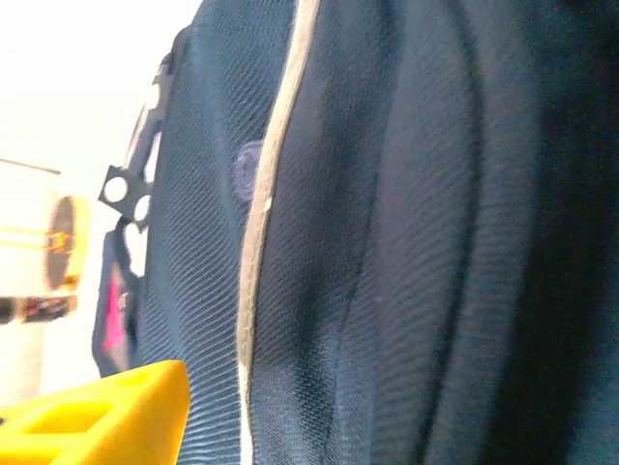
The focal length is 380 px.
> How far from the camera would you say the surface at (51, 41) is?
roughly 0.440 m
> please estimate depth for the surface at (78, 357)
roughly 0.533 m
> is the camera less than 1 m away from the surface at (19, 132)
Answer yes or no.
yes
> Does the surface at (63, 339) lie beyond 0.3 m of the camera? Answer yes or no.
yes
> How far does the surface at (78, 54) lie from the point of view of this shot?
roughly 0.464 m
